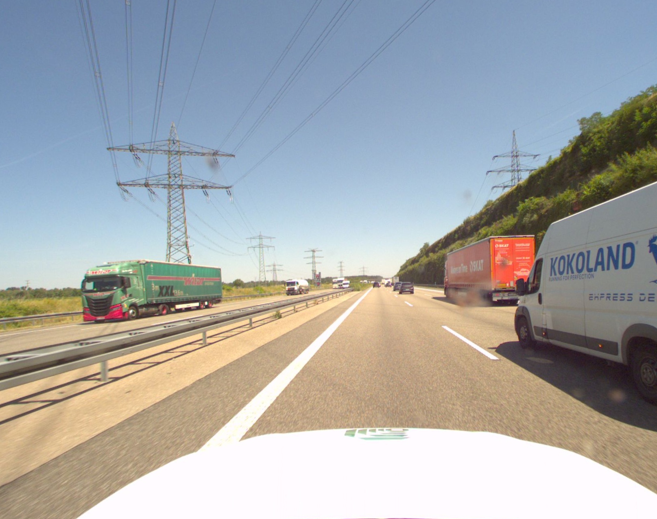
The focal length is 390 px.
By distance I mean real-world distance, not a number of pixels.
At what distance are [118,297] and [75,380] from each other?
22.2 meters

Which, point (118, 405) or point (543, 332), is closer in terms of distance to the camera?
point (118, 405)

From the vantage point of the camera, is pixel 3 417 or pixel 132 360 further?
pixel 132 360

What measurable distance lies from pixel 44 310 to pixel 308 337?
6829mm

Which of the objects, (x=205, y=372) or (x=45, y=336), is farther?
(x=45, y=336)

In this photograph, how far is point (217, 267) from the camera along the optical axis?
41.5 m

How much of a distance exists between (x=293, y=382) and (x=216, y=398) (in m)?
1.16

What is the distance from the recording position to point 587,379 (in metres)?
5.47

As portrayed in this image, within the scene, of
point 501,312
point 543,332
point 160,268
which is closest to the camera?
point 543,332

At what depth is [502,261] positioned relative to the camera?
67.2 feet

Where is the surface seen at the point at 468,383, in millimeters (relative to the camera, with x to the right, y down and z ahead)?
(2073, 1790, 5512)

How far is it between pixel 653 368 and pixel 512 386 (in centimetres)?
169

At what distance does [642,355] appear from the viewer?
14.5 ft

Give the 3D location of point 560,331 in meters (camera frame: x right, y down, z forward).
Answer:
(4.10, 1.24, 6.48)

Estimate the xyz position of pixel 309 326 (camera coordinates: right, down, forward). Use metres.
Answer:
(-0.60, 2.36, 14.02)

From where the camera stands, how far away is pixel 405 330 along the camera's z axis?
39.4 feet

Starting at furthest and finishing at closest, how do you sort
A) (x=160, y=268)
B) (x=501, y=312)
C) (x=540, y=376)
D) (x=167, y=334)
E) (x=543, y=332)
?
(x=160, y=268) > (x=501, y=312) > (x=167, y=334) > (x=543, y=332) > (x=540, y=376)

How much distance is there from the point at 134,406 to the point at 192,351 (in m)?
4.66

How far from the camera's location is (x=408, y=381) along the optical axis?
5.87m

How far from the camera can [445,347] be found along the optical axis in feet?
28.4

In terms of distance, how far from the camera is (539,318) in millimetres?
7273

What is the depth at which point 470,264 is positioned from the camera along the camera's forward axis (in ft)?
87.3

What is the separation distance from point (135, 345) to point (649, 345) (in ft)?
25.6
